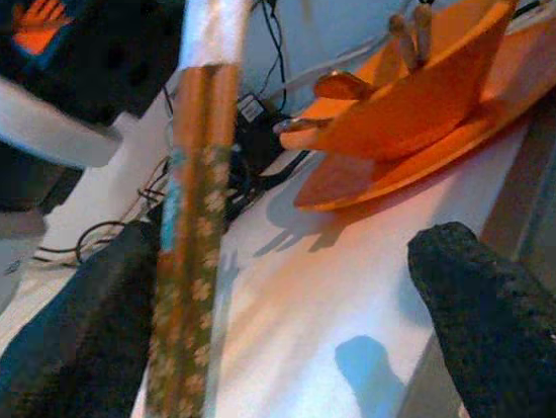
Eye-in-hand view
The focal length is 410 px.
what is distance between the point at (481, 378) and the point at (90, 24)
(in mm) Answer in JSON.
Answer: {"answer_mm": 106}
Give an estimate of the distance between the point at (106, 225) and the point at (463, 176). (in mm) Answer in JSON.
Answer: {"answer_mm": 581}
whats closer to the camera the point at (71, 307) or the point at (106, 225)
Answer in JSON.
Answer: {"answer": "point at (71, 307)"}
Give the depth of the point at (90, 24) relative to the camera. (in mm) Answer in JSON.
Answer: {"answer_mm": 89}
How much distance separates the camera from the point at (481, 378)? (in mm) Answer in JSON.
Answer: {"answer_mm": 74}
